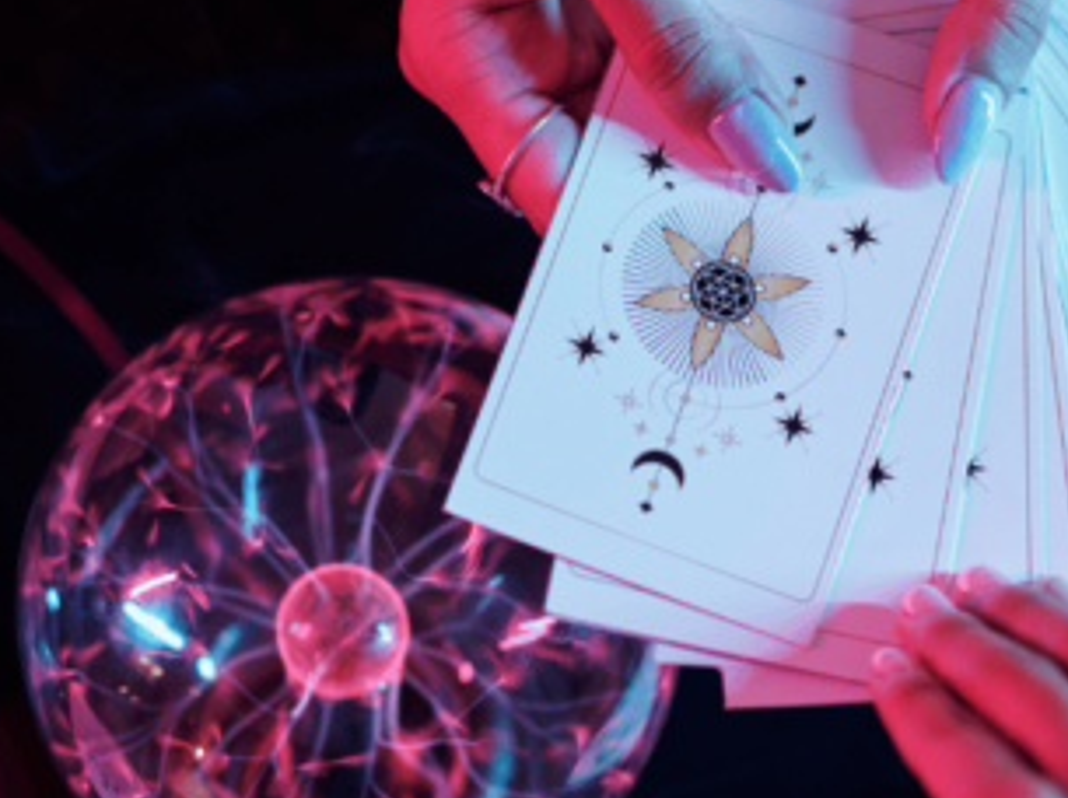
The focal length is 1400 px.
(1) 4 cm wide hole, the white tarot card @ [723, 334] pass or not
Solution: No.
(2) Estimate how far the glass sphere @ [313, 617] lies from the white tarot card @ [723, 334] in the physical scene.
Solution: 10.4 cm.
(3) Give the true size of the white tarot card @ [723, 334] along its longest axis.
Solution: 12.5 cm.
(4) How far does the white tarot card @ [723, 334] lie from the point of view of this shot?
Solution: 29.7 cm.
